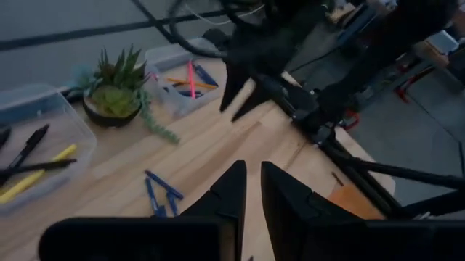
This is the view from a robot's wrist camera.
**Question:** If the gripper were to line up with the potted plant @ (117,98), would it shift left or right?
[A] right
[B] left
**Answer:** B

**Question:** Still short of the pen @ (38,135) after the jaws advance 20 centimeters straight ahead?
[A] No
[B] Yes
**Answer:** B

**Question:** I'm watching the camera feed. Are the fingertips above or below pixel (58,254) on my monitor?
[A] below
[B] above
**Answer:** B

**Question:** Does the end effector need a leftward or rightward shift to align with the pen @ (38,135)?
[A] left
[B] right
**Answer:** A

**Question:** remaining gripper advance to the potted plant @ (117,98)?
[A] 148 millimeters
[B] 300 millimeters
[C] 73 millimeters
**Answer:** B

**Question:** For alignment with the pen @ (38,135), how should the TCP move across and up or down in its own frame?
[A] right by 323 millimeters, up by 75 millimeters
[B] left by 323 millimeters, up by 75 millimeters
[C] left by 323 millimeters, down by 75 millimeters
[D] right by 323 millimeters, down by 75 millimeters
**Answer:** C

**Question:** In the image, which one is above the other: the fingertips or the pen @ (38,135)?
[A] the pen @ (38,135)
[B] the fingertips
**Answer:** A

